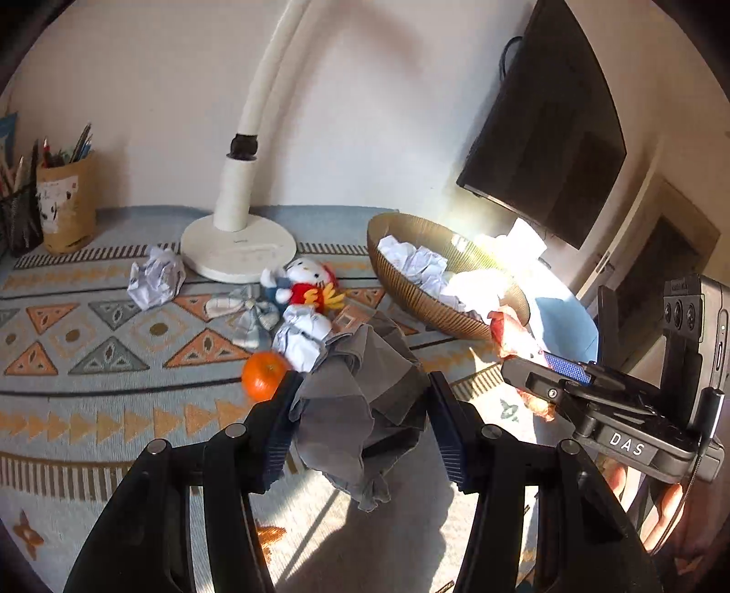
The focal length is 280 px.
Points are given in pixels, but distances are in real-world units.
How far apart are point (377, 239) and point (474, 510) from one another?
1.145 feet

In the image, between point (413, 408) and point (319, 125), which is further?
point (319, 125)

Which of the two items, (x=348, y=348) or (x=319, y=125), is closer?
(x=348, y=348)

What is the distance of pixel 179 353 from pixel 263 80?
1.000 ft

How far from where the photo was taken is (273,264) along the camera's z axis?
12.73 inches

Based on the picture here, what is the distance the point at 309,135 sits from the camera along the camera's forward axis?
0.376 m

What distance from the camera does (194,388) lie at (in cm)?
19.0

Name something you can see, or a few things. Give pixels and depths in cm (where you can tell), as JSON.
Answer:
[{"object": "orange", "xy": [263, 377], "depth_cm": 19.4}, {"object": "grey crumpled cloth", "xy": [358, 402]}]

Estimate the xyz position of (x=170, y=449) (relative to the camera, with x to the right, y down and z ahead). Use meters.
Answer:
(-0.057, 0.044, 0.061)

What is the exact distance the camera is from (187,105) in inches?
9.95

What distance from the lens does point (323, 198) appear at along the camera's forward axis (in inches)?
18.49

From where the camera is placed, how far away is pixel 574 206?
692 millimetres

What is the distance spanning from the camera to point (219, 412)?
0.186 metres

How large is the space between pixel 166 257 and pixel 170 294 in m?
0.040

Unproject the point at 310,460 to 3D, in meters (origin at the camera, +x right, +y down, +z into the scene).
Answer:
(-0.018, 0.055, 0.088)

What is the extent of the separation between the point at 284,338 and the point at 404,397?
0.483ft

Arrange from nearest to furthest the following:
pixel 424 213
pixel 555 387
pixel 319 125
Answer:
1. pixel 555 387
2. pixel 319 125
3. pixel 424 213

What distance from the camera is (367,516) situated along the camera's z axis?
0.535 ft
